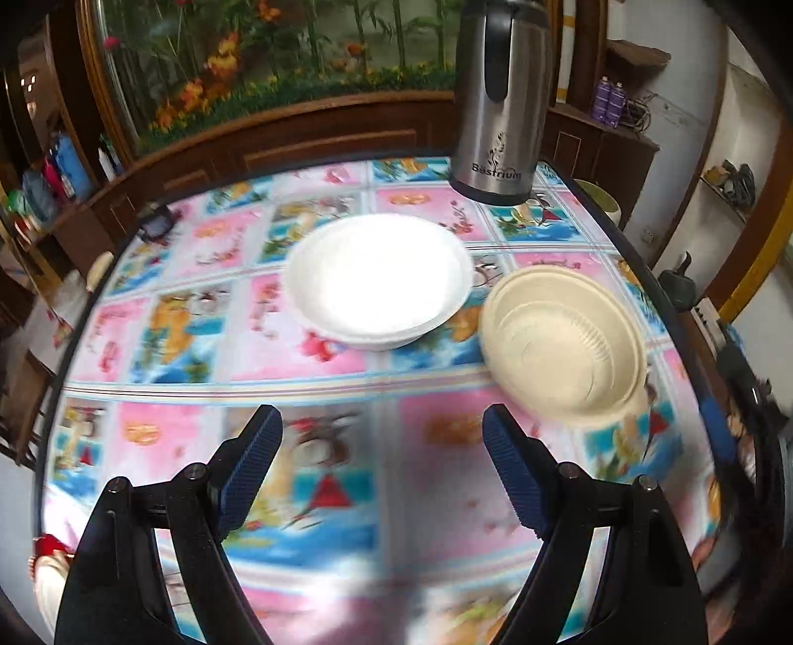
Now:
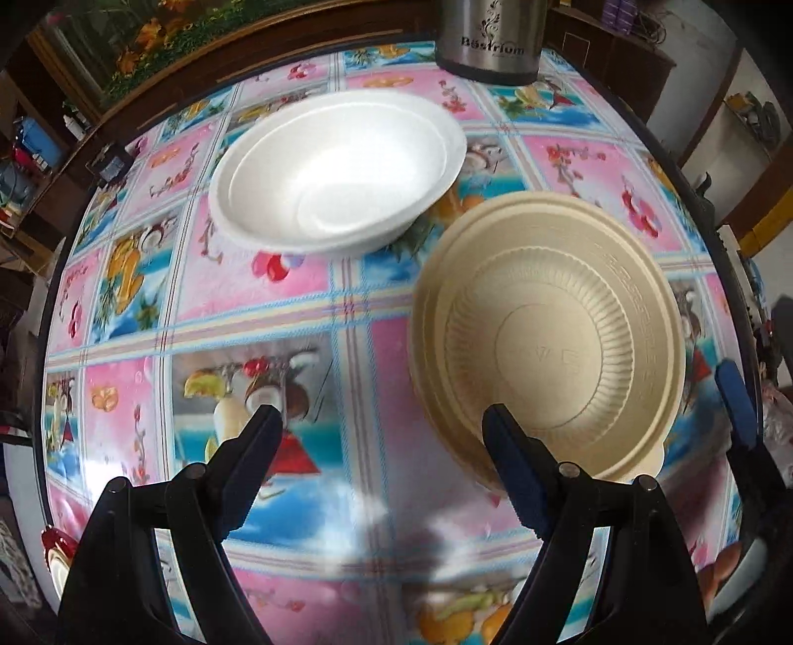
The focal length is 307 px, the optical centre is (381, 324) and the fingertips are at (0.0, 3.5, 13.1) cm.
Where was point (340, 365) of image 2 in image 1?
[374, 426]
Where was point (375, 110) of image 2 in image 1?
[406, 236]
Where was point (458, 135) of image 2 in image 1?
[467, 261]
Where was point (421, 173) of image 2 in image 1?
[440, 294]
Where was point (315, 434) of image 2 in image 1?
[352, 476]
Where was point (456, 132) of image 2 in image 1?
[465, 258]
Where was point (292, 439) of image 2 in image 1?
[332, 481]
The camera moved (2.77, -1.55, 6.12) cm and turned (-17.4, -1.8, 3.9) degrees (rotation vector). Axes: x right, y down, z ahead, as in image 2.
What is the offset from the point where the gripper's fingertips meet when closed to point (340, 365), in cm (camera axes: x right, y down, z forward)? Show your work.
Same point in image 1: (374, 426)
Lens distortion: small
With the camera's turn undone = (374, 426) rotated by (17.4, 1.8, -3.9) degrees = (387, 329)
Disparity in x = 387 - 340 = 47 px
Pixels from centre = 387 - 381 = 6 px
Depth = (focal length × move right - pixels from centre × move ahead) / disparity = (307 × 2.77 - 6 × 6.12) / 47 = (850.39 - 36.72) / 47 = 813.67 / 47 = 17.3 cm
Right of the camera = (x - centre x) × depth / focal length = (340 - 381) × 17.3 / 307 = -2.3 cm
Down from the camera = (y - centre y) × depth / focal length = (365 - 324) × 17.3 / 307 = 2.3 cm
Offset = (right, down, depth) - fingertips = (-2.3, 2.3, 17.3) - (0.0, 3.5, 13.1) = (-2.3, -1.2, 4.2) cm
If I closed now, would that point be between the fingertips? no
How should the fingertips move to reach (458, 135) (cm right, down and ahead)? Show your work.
Same point in image 1: (467, 261)
Lens distortion: too large to triangulate
Depth by eye ≈ 14.0 cm
Right of the camera ≈ 4.2 cm
Down from the camera ≈ -10.3 cm
Offset = (right, down, depth) - fingertips = (4.2, -10.3, 14.0) - (0.0, 3.5, 13.1) = (4.2, -13.8, 0.9) cm
If I closed now, would that point be between the fingertips? no
